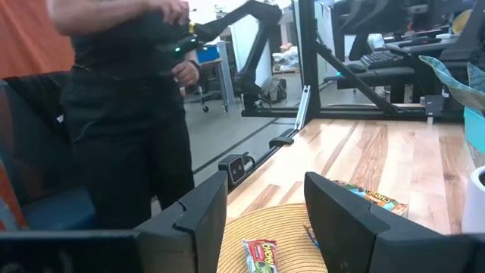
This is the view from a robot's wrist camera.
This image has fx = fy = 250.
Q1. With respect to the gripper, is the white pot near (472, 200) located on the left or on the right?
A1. Right.

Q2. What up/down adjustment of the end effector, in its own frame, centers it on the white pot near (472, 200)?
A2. 4.1 inches down.

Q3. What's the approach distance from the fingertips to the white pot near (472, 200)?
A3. Approximately 5.3 inches.

